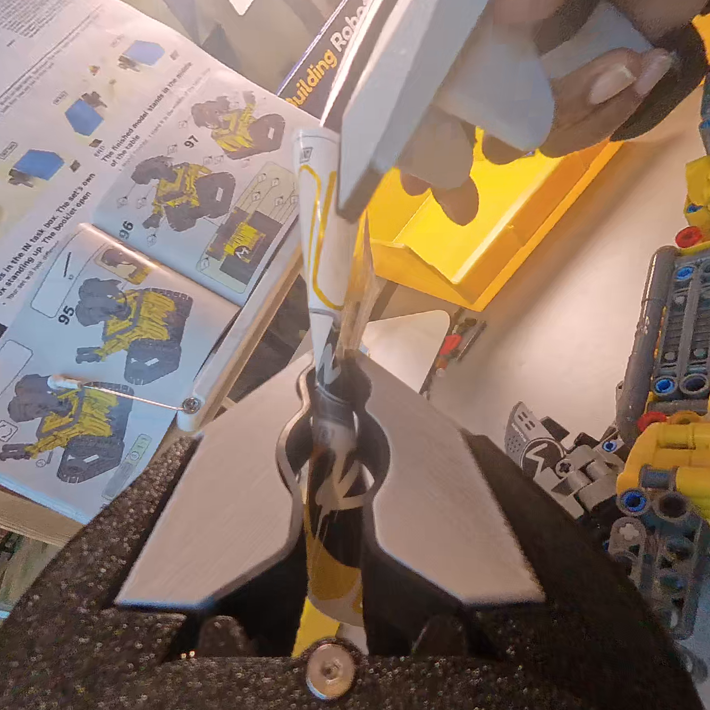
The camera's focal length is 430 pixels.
Question: Depth reading at pixel (521,522)? [cm]
Answer: It's 7 cm away.

Question: Estimate how far from the lens pixel (110,511) is. [cm]
Answer: I'd estimate 7 cm.

Question: How far does the camera sit from pixel (165,440)? [cm]
Answer: Somewhere near 29 cm.

Question: What is the Euclidean distance between pixel (303,445) and pixel (165,440)? [cm]
Answer: Roughly 23 cm in a straight line.

Question: How far would I have to move to get from pixel (521,522) to pixel (327,542) in a straight line? [cm]
Answer: Best guess: 6 cm.

